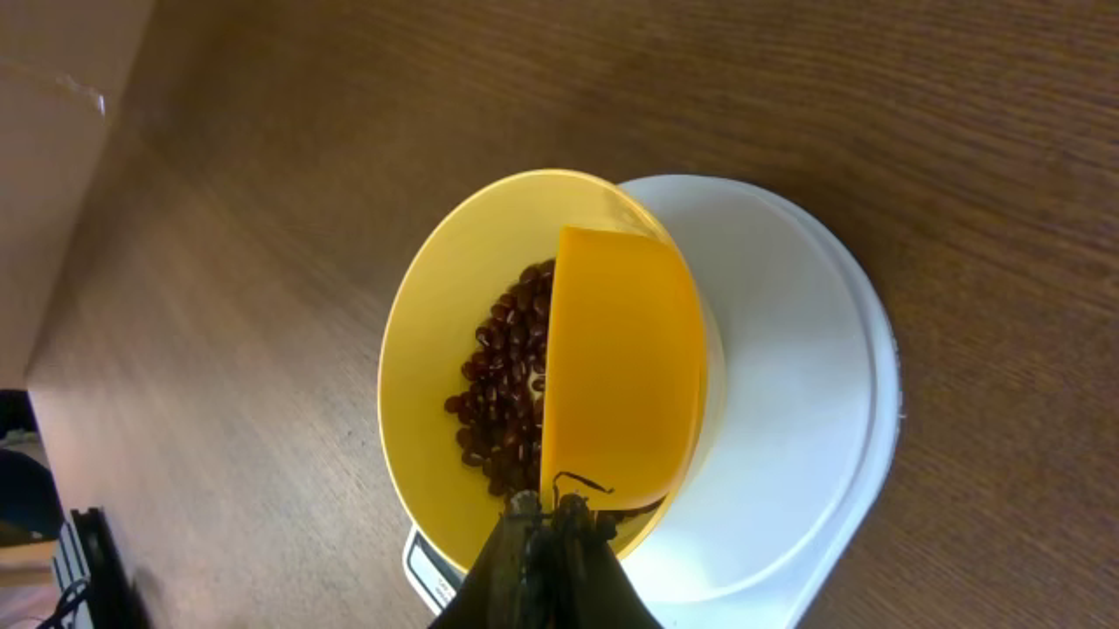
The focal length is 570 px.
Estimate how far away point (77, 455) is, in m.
0.60
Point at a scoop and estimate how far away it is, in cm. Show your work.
Location: (626, 352)
Edges: (618, 510), (634, 234)
Size in pixels = sqrt((634 - 618)^2 + (510 - 234)^2) = 276 px
Actual size ≈ 6.1 cm
Depth = focal length * actual size / size in pixels = 570 * 6.1 / 276 = 12.6 cm
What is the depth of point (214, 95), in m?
0.53
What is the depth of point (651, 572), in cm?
17.9
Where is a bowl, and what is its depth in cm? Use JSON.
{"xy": [495, 236], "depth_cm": 19.0}
